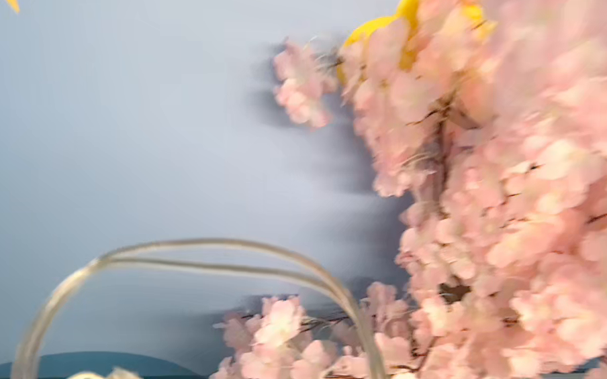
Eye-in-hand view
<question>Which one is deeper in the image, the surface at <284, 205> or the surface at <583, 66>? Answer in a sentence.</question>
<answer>Of the surface at <583, 66> and the surface at <284, 205>, the more distant from the viewpoint is the surface at <284, 205>.</answer>
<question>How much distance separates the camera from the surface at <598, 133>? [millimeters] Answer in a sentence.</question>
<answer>The z-distance from the camera to the surface at <598, 133> is 301 millimetres.</answer>
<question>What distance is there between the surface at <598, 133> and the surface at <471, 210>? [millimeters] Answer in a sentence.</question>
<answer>A straight line from the surface at <598, 133> to the surface at <471, 210> would be 148 millimetres long.</answer>
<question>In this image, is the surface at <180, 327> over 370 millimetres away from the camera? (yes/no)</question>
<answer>yes</answer>
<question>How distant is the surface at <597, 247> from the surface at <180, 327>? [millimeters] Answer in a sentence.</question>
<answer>Taking depth into account, the surface at <180, 327> and the surface at <597, 247> are 497 millimetres apart.</answer>
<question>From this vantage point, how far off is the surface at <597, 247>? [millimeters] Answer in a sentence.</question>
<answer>The camera sees the surface at <597, 247> at a depth of 356 millimetres.</answer>
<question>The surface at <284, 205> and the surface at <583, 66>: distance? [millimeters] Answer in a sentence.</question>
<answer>Between the surface at <284, 205> and the surface at <583, 66>, the distance is 353 millimetres.</answer>
